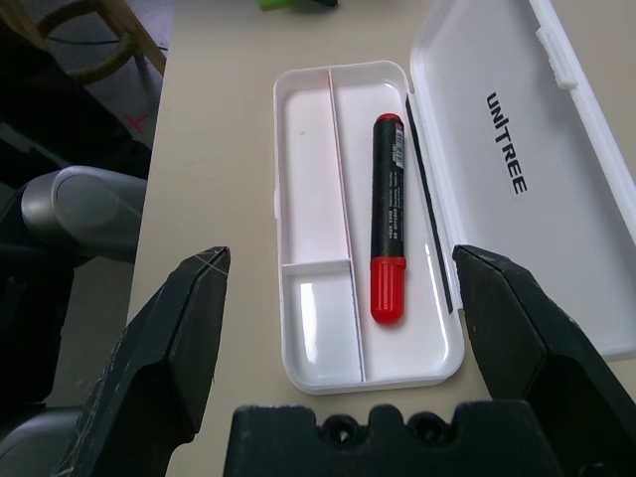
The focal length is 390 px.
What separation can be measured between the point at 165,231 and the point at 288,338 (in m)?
0.10

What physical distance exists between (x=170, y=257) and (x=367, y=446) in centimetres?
18.9

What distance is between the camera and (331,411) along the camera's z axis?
18.3cm

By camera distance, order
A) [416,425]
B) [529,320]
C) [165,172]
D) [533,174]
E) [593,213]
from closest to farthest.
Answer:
[416,425], [529,320], [593,213], [533,174], [165,172]

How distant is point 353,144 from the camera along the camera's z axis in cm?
23.9

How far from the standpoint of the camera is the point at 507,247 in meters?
0.17

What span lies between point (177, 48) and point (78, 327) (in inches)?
35.92

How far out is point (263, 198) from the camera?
233mm

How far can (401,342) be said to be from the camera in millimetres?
188

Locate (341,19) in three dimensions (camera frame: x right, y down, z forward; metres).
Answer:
(0.022, -0.162, 0.288)

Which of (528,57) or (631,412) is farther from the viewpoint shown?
(528,57)

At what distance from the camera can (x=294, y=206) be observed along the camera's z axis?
0.23 meters

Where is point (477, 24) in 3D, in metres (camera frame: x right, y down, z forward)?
(0.083, -0.107, 0.193)

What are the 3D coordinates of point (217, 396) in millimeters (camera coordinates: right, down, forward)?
(-46, 77, 189)

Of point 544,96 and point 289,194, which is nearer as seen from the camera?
point 544,96

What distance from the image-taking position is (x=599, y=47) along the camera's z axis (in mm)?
252

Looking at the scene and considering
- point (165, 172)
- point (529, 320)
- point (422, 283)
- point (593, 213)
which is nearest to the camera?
point (529, 320)

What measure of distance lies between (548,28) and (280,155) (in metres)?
0.15

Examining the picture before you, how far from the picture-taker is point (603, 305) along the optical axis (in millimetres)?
121

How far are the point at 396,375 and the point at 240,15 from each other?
0.917ft

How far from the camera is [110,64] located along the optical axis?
3.500 ft

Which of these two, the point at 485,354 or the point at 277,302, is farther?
the point at 277,302

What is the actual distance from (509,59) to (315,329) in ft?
0.50
